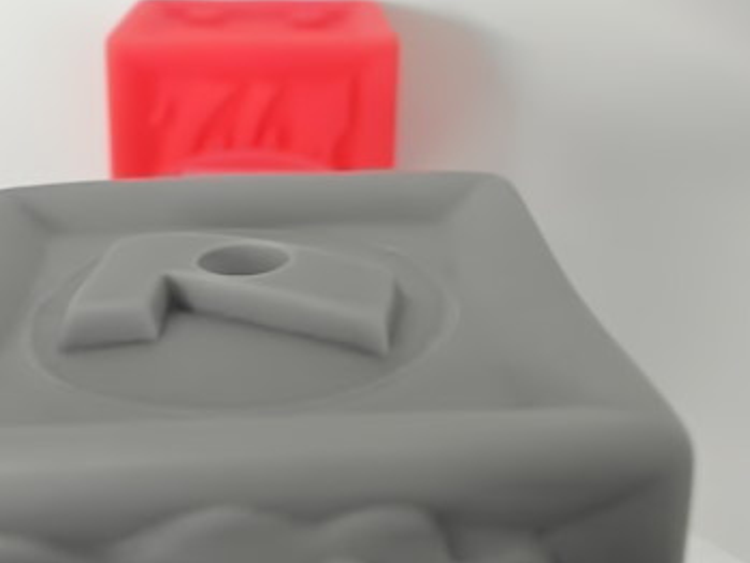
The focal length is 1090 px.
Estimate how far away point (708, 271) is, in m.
0.269
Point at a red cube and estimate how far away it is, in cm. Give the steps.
Pixel: (250, 84)
Edge pixels: (111, 89), (397, 78)
Size in the image = √((397 - 111)² + (89 - 78)²) = 286 px
Physical size ≈ 5.4 cm
Depth = focal length · physical size / size in the image = 1090 · 5.4 / 286 = 20.6 cm
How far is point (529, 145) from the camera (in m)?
0.260
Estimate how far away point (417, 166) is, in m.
0.262
